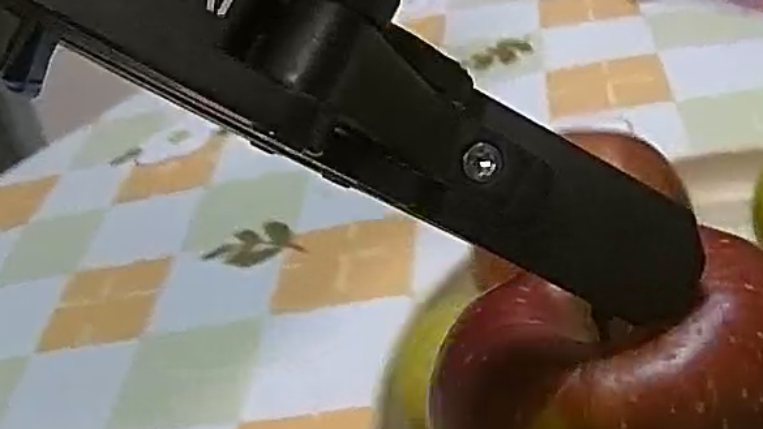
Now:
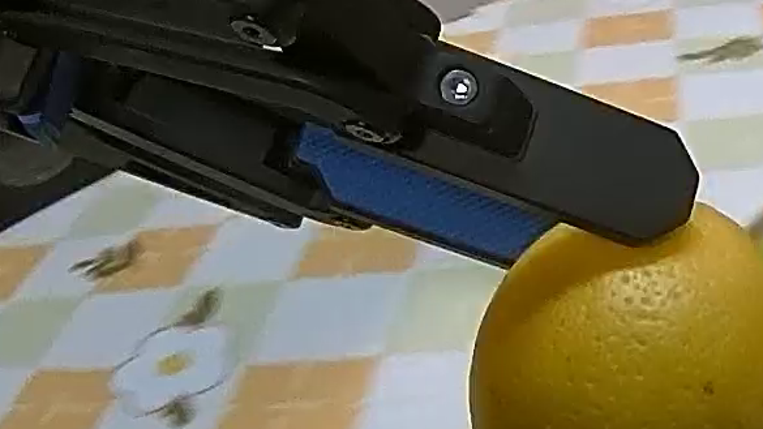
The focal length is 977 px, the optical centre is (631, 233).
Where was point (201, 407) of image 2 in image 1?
out of view
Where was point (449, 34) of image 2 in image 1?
hidden
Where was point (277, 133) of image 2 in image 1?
out of view
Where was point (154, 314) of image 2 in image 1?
out of view
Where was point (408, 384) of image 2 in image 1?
out of view
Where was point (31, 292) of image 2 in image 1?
out of view
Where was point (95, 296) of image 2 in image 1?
out of view
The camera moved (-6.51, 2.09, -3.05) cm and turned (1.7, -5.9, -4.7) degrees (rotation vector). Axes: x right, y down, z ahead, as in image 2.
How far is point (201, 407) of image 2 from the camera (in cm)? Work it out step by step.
In image 1: out of view, so can't triangulate
Estimated depth ≈ 32.3 cm
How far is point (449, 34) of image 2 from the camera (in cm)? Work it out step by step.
In image 1: hidden, so can't triangulate
Estimated depth ≈ 62.5 cm
